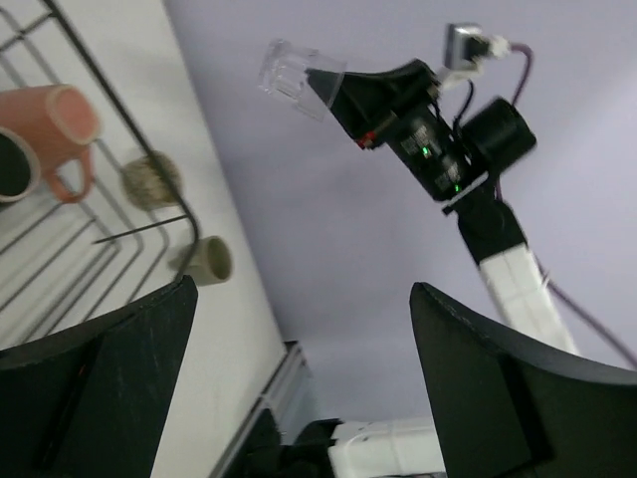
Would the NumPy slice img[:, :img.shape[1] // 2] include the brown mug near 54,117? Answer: yes
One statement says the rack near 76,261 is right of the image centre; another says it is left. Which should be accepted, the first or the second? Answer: the second
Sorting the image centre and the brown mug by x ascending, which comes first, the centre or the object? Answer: the object
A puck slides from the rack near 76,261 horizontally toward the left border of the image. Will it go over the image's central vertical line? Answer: no
